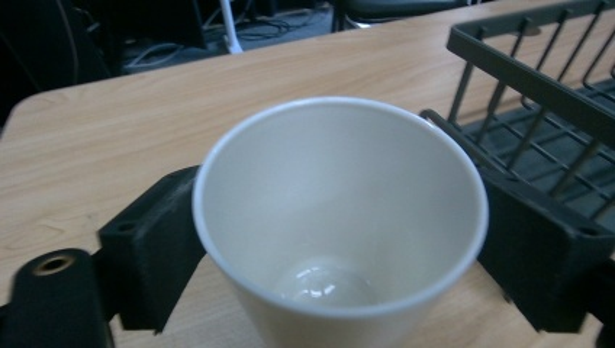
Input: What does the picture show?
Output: A white cup sits between black gripper fingers above a wooden table, with a dark wire basket to the right.
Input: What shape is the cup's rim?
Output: Round
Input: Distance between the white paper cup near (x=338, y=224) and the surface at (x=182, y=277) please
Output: About 2.9 in.
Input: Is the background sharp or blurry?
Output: Somewhat blurry
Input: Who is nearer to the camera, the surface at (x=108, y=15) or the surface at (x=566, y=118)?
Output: The surface at (x=566, y=118).
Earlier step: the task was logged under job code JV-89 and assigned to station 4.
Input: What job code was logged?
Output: JV-89
